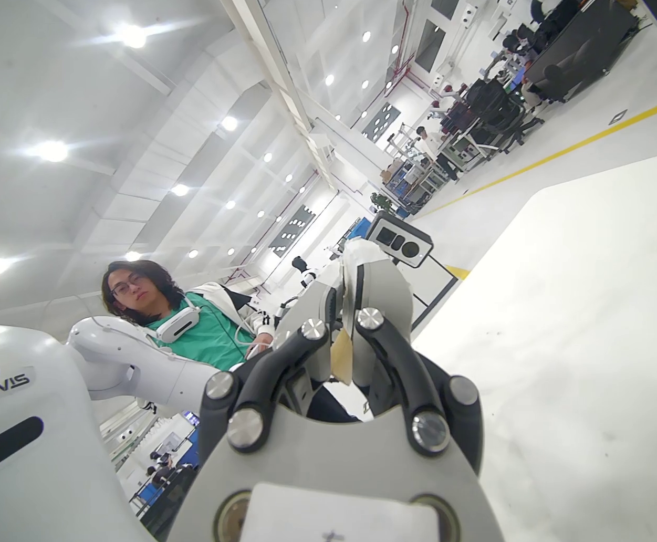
How far does the point at (532, 148) lie from the point of view of this shot?
9.8 feet
Is it more than 5 feet from the camera to the point at (159, 20)? Reply YES or NO.
YES
The point at (248, 135) or the point at (261, 283), farther from camera?
the point at (261, 283)
So how far away from us is the point at (166, 207) in this picture?
12.9 feet
